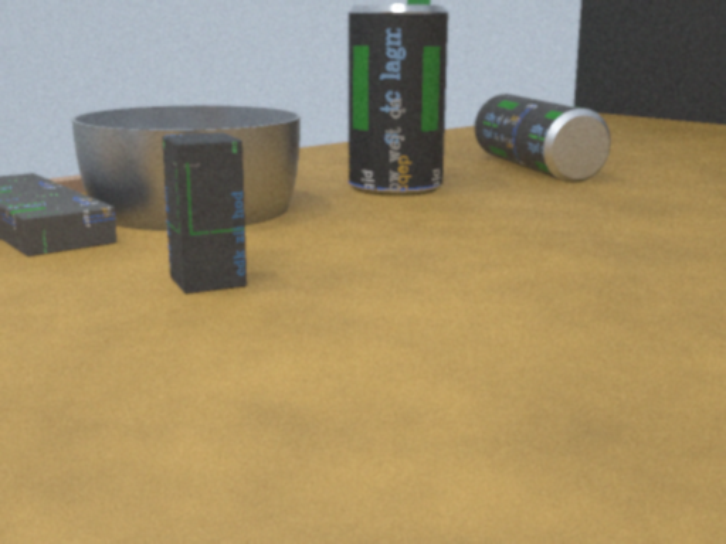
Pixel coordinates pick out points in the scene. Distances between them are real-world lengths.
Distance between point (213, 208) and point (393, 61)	22.9cm
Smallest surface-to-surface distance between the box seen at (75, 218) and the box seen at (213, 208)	7.5cm
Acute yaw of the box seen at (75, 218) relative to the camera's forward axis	38 degrees
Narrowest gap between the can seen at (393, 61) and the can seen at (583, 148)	7.2cm
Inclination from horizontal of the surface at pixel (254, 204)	76 degrees
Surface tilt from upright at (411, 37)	0 degrees
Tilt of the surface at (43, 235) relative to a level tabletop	90 degrees
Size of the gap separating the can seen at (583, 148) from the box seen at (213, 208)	29.5cm
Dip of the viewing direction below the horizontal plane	16 degrees
